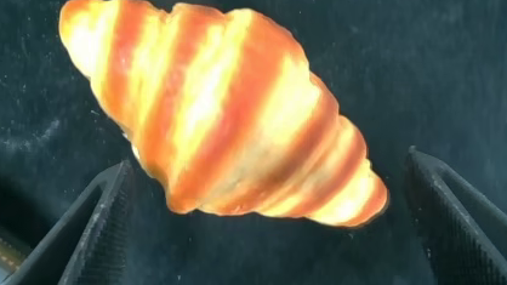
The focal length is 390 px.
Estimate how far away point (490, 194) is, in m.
0.239
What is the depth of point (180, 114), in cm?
13.2
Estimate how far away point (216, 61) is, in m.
0.131
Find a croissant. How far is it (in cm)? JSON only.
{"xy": [226, 117], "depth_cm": 13.0}
